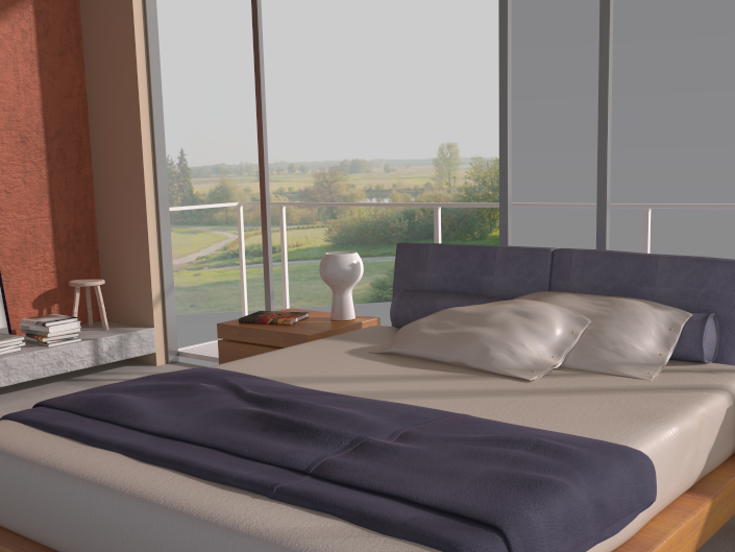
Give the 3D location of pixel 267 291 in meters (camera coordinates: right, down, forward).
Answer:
(-0.63, 0.10, 5.80)

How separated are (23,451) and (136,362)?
3.92 m

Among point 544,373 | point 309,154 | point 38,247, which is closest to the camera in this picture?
point 544,373

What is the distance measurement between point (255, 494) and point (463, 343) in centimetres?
149

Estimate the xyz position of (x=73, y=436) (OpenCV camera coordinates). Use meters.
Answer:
(-0.88, 0.48, 2.72)

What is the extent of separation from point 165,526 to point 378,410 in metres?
0.90

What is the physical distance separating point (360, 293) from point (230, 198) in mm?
4130

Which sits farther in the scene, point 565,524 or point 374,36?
point 374,36

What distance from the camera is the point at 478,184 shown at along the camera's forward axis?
80.1 ft

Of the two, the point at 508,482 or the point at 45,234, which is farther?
the point at 45,234

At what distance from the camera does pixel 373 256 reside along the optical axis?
78.9 ft

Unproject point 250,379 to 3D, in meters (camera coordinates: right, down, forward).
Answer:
(-0.42, 0.37, 3.33)

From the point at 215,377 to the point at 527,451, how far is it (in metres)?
1.35

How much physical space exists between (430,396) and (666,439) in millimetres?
788

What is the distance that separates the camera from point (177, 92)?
22.5 meters

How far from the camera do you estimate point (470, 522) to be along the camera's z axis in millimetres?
2017

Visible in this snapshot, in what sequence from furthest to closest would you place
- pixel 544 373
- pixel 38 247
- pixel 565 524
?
pixel 38 247 > pixel 544 373 > pixel 565 524

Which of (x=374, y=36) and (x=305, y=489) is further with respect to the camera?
(x=374, y=36)

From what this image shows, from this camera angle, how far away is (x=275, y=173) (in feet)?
76.3

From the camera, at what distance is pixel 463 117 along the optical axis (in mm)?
24115

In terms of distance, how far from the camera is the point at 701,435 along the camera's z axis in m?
2.91

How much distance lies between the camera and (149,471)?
242 cm

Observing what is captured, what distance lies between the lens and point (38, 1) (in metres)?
6.16
